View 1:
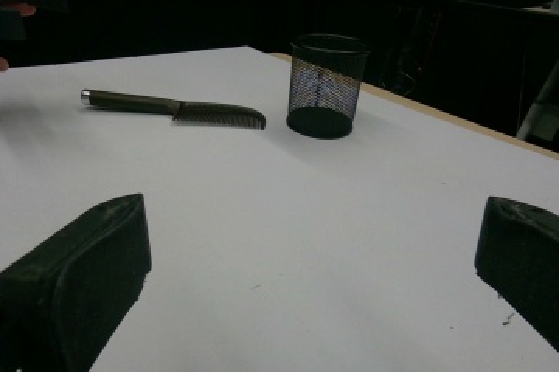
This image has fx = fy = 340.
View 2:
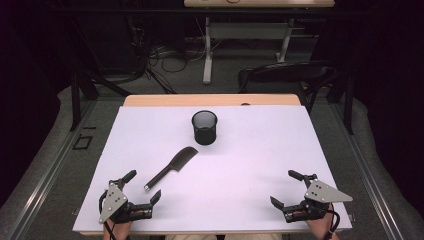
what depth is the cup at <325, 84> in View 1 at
14.1 in
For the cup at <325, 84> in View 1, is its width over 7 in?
Nope
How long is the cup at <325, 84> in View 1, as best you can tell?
4.8 in
